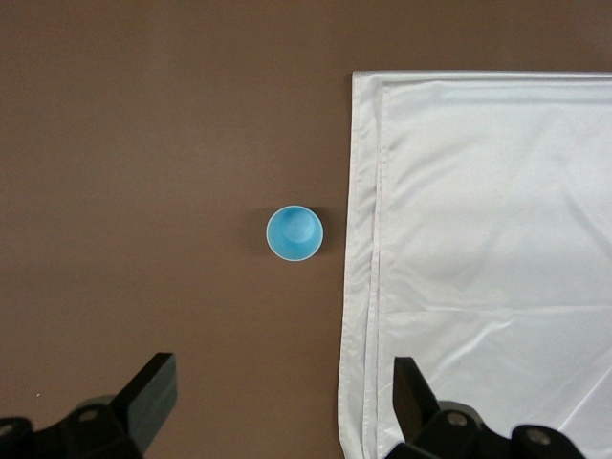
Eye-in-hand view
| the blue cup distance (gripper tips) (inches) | 16.8 |
